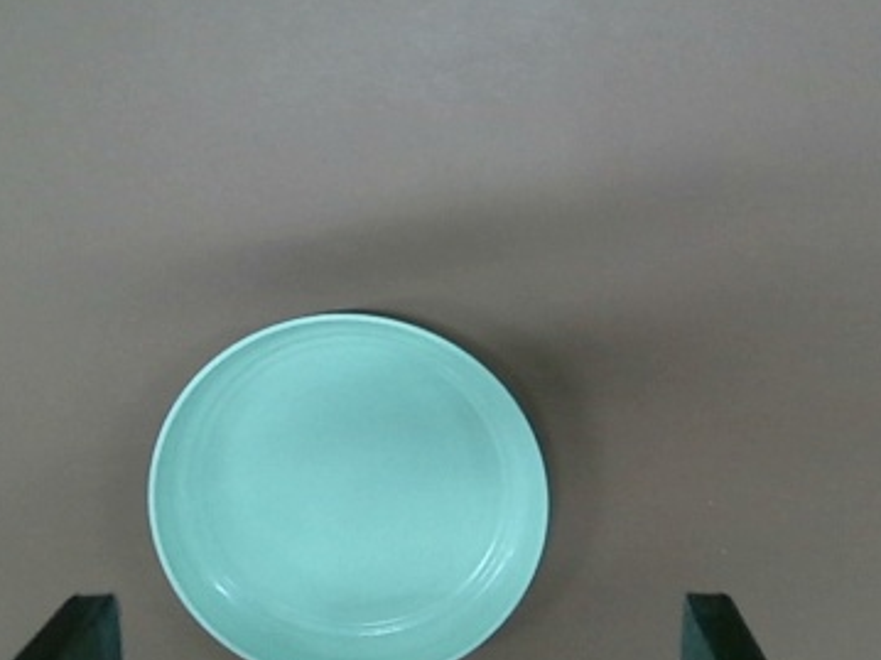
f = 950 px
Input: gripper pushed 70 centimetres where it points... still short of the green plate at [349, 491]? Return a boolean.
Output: false
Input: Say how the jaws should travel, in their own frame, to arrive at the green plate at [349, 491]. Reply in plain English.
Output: It's 4.9 centimetres to the left, 8.8 centimetres down and 32.0 centimetres forward in the gripper's frame.
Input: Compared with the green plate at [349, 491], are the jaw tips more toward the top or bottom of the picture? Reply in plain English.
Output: The jaw tips are closer to the bottom edge than the green plate at [349, 491].
